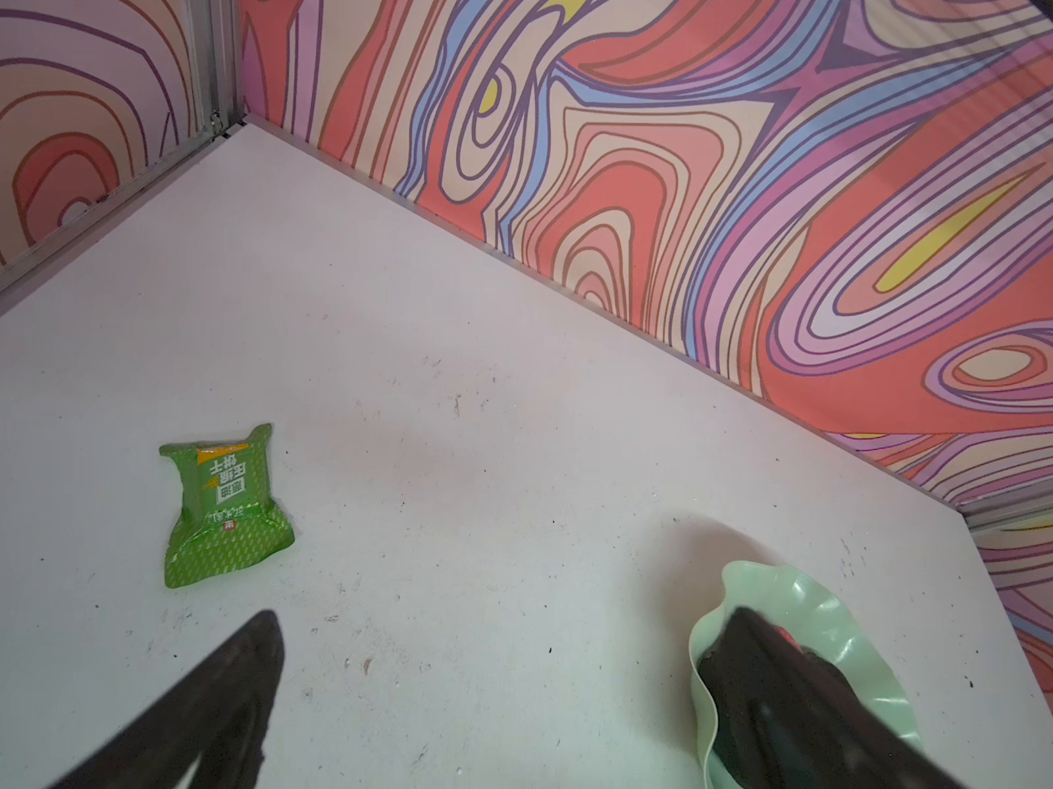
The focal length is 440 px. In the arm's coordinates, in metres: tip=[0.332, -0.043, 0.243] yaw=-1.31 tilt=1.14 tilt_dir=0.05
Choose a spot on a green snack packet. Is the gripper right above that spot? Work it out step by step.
Green snack packet: at (233, 527)
Spot straight below the gripper: (331, 704)
Gap right in the image ≈ -0.078 m
Gap up in the image ≈ 0.085 m
Image right, in the arm's axes = (cos(yaw), sin(yaw)) = (cos(-1.31), sin(-1.31)) = (0.258, -0.966)
Image up, in the arm's axes = (-sin(yaw), cos(yaw)) = (0.966, 0.258)
Move = gap right × image right + gap up × image up = -0.078 × (0.258, -0.966) + 0.085 × (0.966, 0.258) = (0.062, 0.097) m
Goal = tip + move = (0.332, -0.043) + (0.062, 0.097) = (0.394, 0.054) m
Length of the move = √(0.062² + 0.097²) = 0.115 m
Lined up (within 0.02 m)? 0.115 ≥ 0.02, so no
